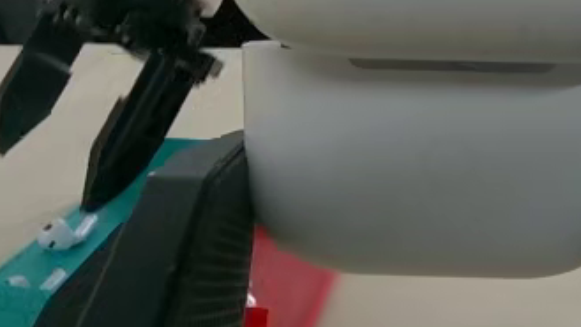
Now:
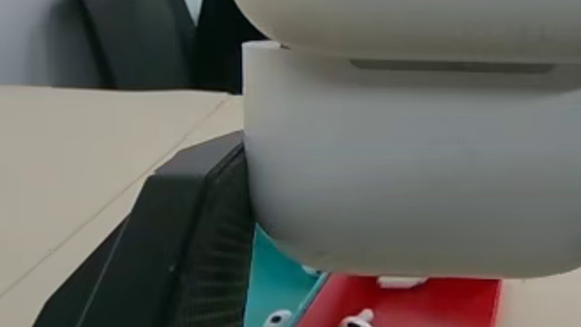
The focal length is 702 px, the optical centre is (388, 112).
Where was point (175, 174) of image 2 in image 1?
on the gripper
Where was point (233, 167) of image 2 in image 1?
on the gripper
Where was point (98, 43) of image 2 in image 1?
out of view
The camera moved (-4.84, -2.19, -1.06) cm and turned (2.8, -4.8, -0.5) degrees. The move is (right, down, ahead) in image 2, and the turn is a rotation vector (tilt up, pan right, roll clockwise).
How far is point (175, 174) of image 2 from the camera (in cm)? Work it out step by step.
Match in image 1: it moves with the camera, so can't triangulate
Depth ≈ 8.0 cm
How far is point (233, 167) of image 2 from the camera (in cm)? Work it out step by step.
Match in image 1: it moves with the camera, so can't triangulate
Depth ≈ 8.6 cm
